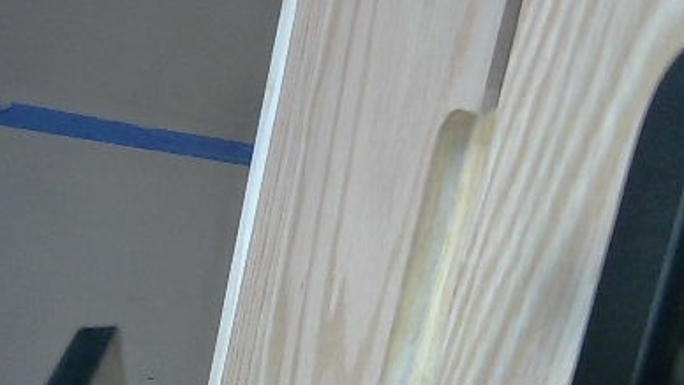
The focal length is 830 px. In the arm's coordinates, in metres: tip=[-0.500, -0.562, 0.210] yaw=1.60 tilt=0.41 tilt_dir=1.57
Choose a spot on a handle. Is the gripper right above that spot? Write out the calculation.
Handle: pixel (418, 339)
Where the gripper would land: (150, 148)
Offset right in the image ≈ 0.043 m
Offset up in the image ≈ -0.030 m
Image right, in the arm's axes = (cos(yaw), sin(yaw)) = (cos(1.60), sin(1.60)) = (-0.029, 1.000)
Image up, in the arm's axes = (-sin(yaw), cos(yaw)) = (-1.000, -0.029)
Move = offset right × image right + offset up × image up = 0.043 × (-0.029, 1.000) + (-0.030) × (-1.000, -0.029) = (0.029, 0.044) m
Goal = tip + move = (-0.500, -0.562) + (0.029, 0.044) = (-0.471, -0.518) m
Distance to move = √(0.029² + 0.044²) = 0.053 m
Lined up (within 0.02 m)? 0.053 ≥ 0.02, so no
